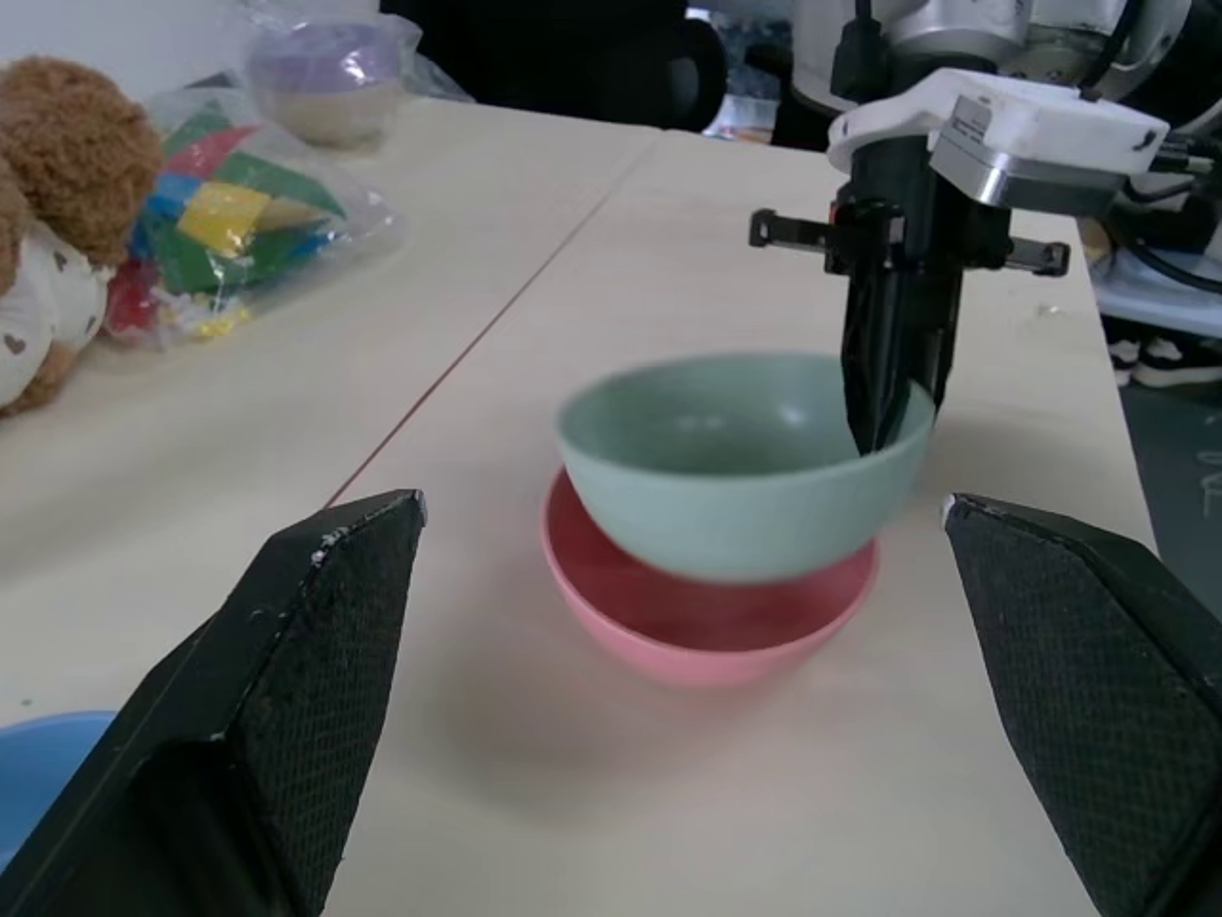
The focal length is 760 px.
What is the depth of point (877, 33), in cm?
25.6
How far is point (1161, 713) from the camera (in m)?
0.06
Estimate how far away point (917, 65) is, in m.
0.26
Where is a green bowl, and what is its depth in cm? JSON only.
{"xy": [757, 421], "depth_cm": 29.3}
